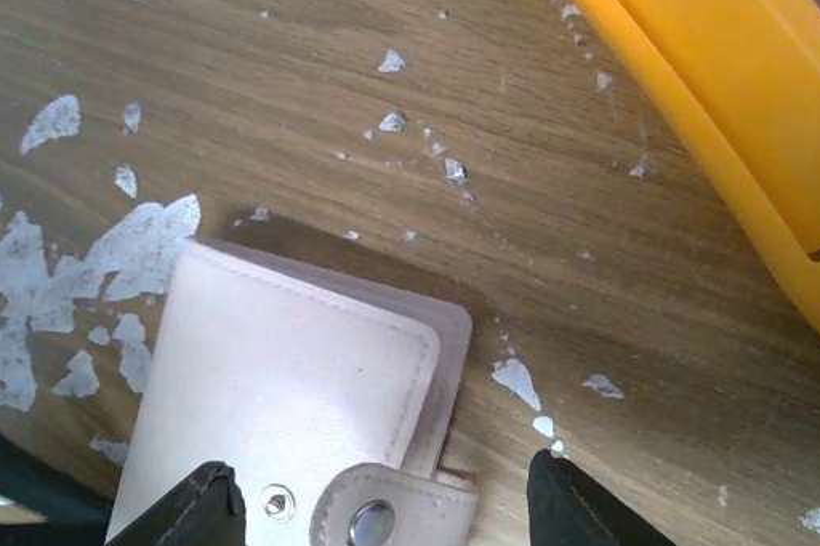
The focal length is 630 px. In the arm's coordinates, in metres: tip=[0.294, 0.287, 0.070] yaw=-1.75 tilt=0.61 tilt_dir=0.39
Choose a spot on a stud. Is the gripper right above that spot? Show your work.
Stud: at (277, 501)
Going straight down, the gripper lands at: (472, 426)
Offset right in the picture ≈ -0.043 m
Offset up in the picture ≈ -0.017 m
Picture right, in the arm's axes = (cos(yaw), sin(yaw)) = (cos(-1.75), sin(-1.75)) = (-0.178, -0.984)
Picture up, in the arm's axes = (-sin(yaw), cos(yaw)) = (0.984, -0.178)
Move = offset right × picture right + offset up × picture up = -0.043 × (-0.178, -0.984) + (-0.017) × (0.984, -0.178) = (-0.009, 0.045) m
Target = tip + move = (0.294, 0.287) + (-0.009, 0.045) = (0.285, 0.332) m
Distance to move = √((-0.009)² + 0.045²) = 0.046 m
Lined up (within 0.02 m)? 0.046 ≥ 0.02, so no
